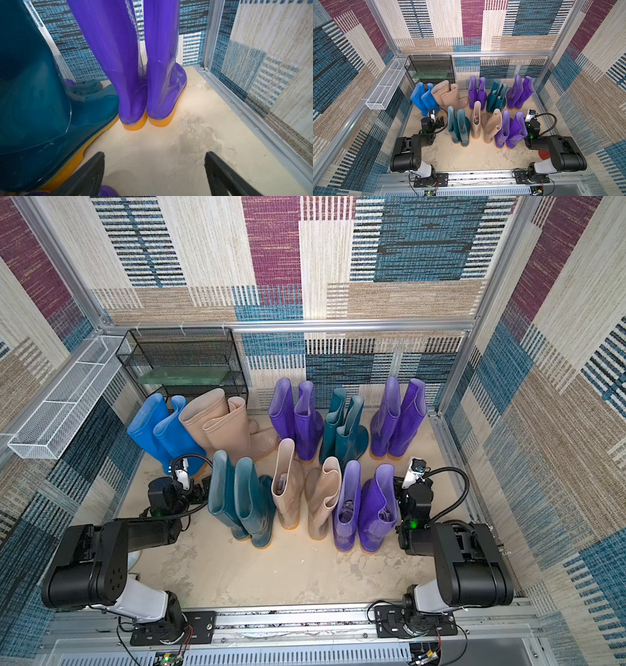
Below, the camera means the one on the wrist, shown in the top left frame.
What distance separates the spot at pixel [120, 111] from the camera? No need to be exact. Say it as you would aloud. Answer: twenty-two centimetres
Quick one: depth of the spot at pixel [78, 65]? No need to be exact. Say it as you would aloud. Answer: forty-four centimetres
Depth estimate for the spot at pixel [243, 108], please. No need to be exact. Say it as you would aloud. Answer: twenty-nine centimetres
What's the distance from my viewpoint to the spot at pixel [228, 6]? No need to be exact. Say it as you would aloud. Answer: thirty-four centimetres
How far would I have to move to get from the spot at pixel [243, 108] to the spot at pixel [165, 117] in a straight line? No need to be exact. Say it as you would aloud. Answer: twenty-two centimetres
